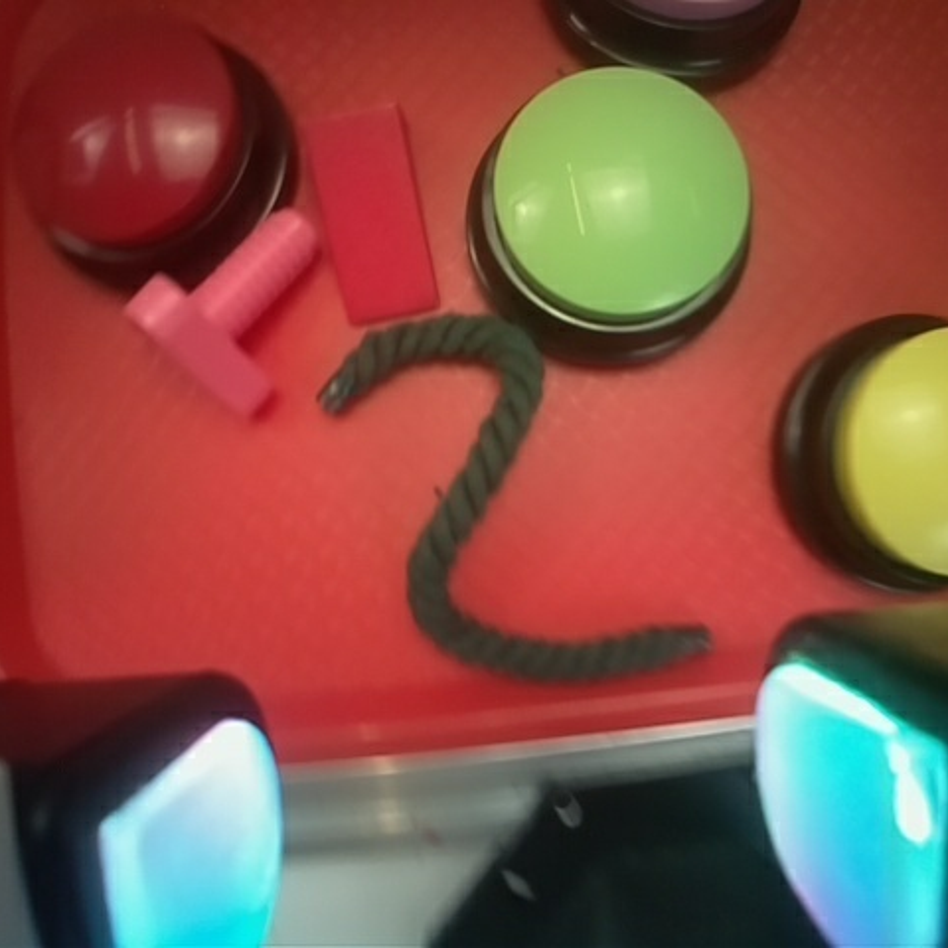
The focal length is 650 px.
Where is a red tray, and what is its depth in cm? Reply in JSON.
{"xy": [139, 532], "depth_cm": 20.0}
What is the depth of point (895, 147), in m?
0.21
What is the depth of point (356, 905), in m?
0.20
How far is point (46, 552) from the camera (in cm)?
19.9
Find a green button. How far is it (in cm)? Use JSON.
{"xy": [623, 192], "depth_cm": 17.1}
